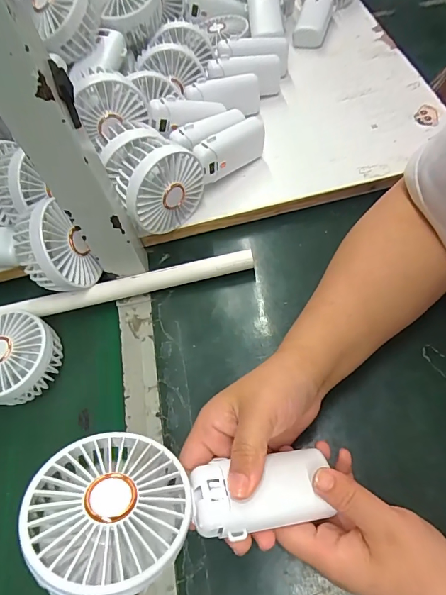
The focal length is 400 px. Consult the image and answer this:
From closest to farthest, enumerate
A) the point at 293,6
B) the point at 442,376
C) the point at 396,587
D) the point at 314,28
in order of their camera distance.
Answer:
the point at 396,587
the point at 442,376
the point at 314,28
the point at 293,6

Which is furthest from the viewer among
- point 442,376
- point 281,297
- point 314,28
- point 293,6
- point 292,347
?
point 293,6

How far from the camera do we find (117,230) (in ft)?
1.210

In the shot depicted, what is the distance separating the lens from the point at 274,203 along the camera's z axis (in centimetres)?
44.5

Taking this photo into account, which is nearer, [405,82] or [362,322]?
[362,322]

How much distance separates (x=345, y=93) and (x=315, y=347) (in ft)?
1.308

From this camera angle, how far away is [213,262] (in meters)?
0.415

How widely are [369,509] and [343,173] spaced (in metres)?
0.352

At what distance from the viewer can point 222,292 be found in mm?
424

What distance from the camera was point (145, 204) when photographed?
390 mm

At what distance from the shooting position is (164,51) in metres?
0.476

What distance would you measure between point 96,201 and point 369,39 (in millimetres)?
504

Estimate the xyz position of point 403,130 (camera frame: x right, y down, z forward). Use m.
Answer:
(0.215, -0.197, 0.480)

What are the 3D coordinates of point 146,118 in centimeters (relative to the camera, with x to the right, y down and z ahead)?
(-7.9, -18.6, 43.8)

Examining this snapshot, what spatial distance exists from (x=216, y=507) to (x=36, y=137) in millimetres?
270

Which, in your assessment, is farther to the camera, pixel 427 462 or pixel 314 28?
pixel 314 28

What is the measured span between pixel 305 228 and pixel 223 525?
0.321 m

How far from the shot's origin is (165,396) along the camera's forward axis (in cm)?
36.0

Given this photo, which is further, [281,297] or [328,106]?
[328,106]

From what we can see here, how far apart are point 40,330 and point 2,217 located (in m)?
0.137

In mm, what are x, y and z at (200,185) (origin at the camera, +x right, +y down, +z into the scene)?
(-23, -116, 430)

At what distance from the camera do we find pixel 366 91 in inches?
20.89

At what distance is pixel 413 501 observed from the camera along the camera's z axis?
291 millimetres
